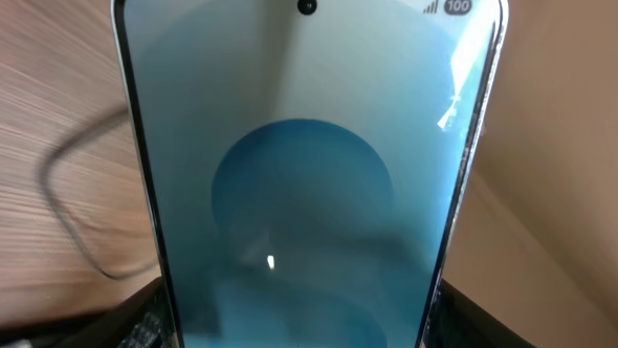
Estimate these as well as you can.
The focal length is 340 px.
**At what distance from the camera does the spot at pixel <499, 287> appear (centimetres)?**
about 86.6 cm

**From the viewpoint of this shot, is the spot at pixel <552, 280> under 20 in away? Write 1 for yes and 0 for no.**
0

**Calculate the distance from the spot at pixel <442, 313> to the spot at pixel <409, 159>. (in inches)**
about 1.6 in

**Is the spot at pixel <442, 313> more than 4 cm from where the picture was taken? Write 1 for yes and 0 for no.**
1

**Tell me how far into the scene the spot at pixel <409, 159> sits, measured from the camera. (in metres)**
about 0.072 m

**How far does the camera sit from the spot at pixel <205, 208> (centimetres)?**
about 7.8 cm

